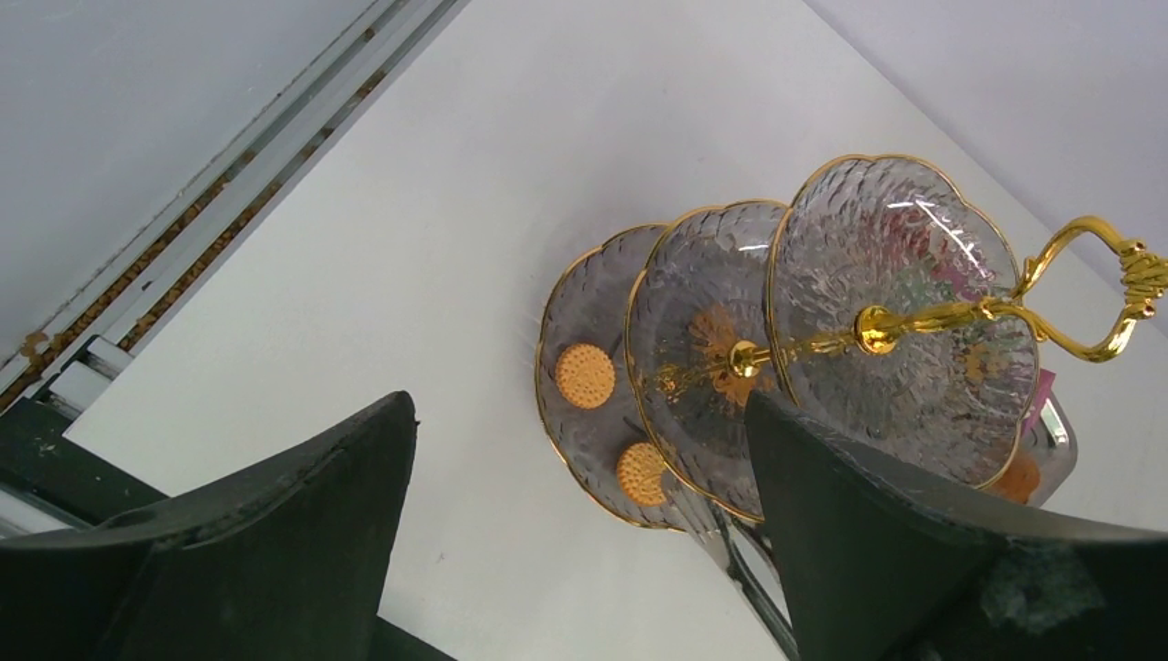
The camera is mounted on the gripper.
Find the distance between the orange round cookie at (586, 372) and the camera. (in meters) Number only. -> 0.450
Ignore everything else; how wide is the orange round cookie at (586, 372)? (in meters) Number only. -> 0.047
